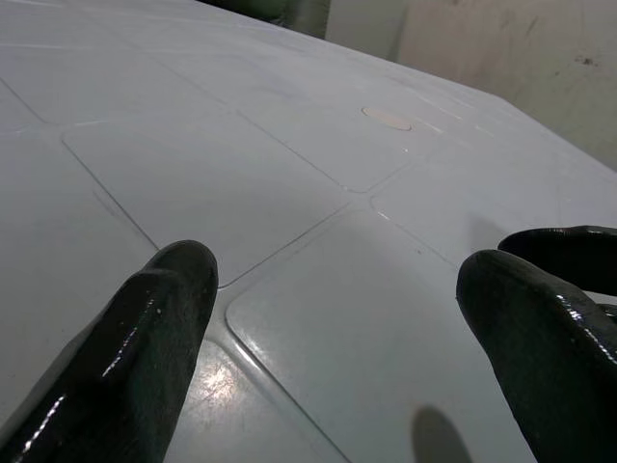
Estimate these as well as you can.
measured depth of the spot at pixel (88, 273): 108 mm
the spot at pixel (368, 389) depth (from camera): 106 mm
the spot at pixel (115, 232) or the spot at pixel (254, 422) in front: the spot at pixel (254, 422)
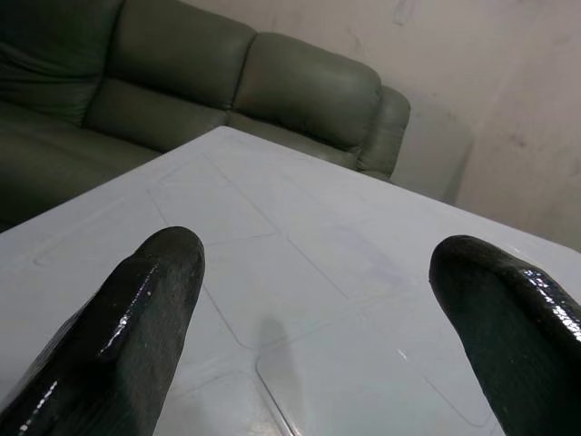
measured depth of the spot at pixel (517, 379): 69 mm
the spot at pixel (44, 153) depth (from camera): 962 mm
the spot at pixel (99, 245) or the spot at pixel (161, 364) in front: the spot at pixel (161, 364)
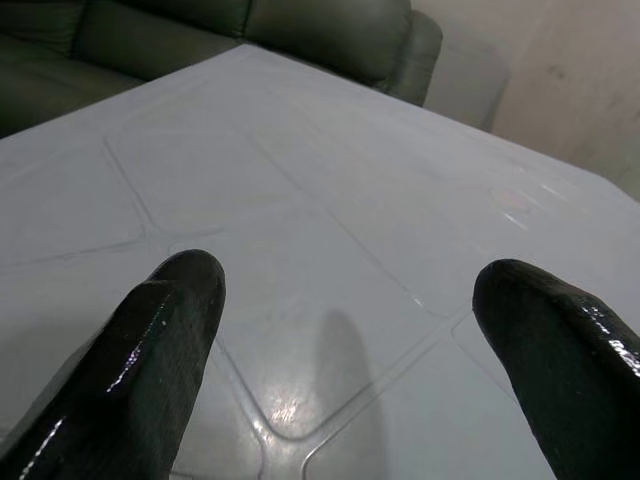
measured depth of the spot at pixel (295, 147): 356 mm
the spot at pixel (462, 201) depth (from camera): 387 mm
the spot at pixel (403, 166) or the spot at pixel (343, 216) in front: the spot at pixel (343, 216)
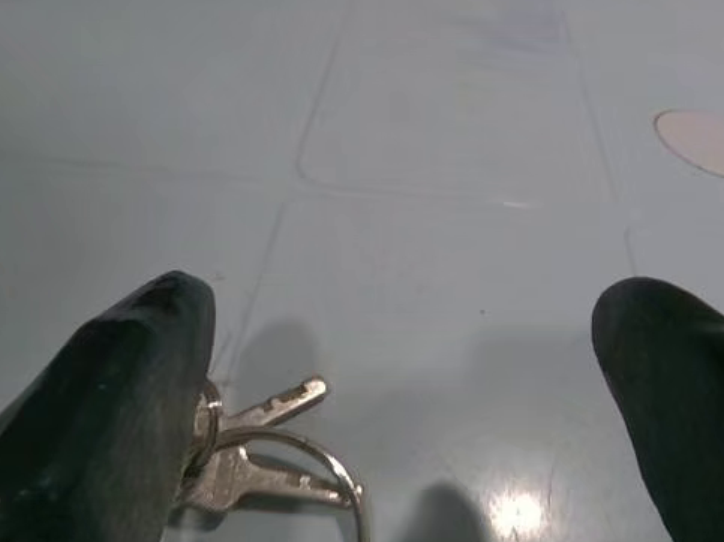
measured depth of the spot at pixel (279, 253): 162 mm
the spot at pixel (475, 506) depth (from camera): 123 mm
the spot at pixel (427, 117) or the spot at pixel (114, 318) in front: the spot at pixel (114, 318)
